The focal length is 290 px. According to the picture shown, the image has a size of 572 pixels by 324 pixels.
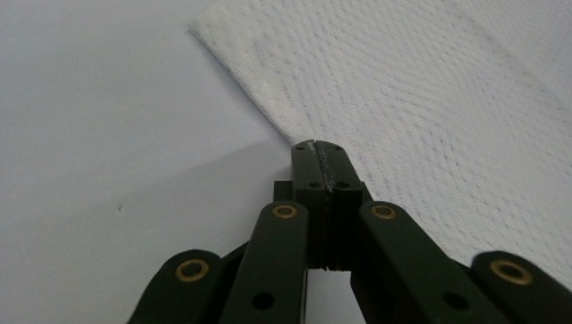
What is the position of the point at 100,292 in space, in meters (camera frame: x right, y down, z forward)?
(-0.055, 0.039, 0.086)

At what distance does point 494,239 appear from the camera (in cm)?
12.7

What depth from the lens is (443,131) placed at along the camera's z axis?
0.14 m

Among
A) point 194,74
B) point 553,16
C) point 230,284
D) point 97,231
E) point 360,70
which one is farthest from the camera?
point 553,16

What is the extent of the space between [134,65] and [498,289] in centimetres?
12.9

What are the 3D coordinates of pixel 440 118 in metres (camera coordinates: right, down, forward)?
(0.075, -0.021, 0.141)

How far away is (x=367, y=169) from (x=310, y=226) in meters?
0.05

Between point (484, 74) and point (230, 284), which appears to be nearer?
point (230, 284)

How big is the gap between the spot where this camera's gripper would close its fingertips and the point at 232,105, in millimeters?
40

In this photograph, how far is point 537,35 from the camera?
18.5 centimetres

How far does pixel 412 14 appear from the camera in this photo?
6.33 inches

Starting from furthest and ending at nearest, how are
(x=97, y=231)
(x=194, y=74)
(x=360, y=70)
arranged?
(x=360, y=70) > (x=194, y=74) > (x=97, y=231)

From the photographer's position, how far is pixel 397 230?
2.67 inches

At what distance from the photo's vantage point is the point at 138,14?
11.8 centimetres

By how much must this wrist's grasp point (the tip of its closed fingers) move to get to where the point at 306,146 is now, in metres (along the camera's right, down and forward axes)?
(-0.002, -0.008, 0.002)

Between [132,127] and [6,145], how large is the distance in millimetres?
37

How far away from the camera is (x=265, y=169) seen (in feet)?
0.36

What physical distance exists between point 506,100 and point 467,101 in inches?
1.14

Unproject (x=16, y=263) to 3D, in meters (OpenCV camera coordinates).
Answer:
(-0.078, 0.029, 0.084)

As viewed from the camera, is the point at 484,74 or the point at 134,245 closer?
the point at 134,245

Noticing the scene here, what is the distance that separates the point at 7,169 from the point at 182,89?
0.06 meters

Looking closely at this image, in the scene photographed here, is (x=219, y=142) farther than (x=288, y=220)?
Yes

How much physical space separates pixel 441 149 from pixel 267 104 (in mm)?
83

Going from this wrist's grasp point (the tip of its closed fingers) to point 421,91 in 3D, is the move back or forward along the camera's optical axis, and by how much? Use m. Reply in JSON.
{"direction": "forward", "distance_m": 0.032}

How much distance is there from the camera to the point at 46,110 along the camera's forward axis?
0.10 metres

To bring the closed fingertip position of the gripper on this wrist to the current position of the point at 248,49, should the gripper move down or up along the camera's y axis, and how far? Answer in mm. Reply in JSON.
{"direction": "up", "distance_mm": 51}

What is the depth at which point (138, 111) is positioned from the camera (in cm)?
10.6
